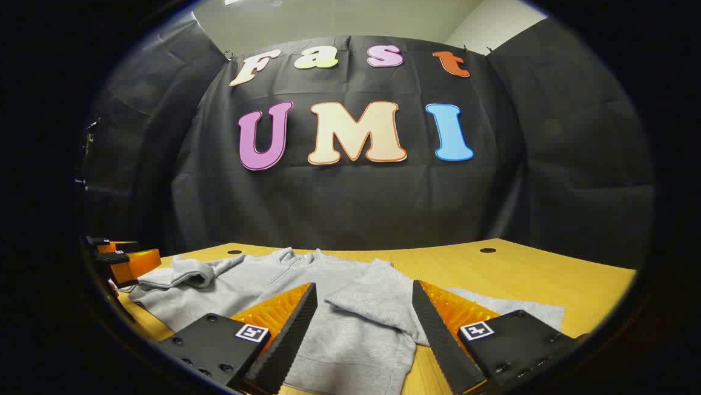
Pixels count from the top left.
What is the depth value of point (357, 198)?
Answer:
I'd say 72.3 cm.
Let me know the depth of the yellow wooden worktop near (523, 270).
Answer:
I'd say 29.4 cm.
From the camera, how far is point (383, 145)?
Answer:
Maybe 71.6 cm.
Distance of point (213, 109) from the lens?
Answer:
The camera is 72.4 cm from point (213, 109).
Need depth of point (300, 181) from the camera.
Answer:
Roughly 73.5 cm from the viewpoint.
